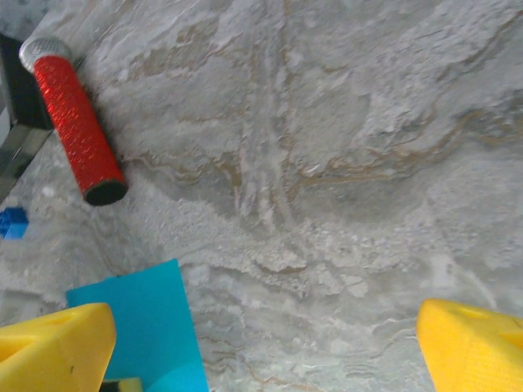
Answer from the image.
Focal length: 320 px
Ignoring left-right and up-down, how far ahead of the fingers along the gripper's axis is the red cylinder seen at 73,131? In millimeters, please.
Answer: 235 mm ahead.
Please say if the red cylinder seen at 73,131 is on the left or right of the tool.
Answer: I'd say left.
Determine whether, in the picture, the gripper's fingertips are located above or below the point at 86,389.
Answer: The gripper's fingertips appear above the point at 86,389 in the picture.
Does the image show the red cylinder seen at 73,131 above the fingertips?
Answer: Yes.
